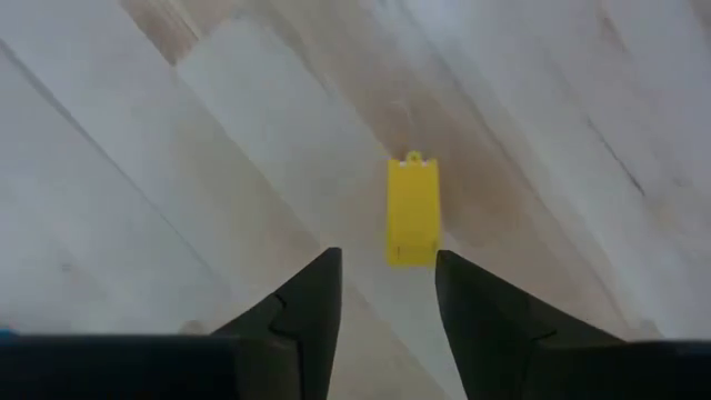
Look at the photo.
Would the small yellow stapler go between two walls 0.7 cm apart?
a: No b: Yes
a: No
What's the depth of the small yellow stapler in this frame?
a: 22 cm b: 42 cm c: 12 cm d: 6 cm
c: 12 cm
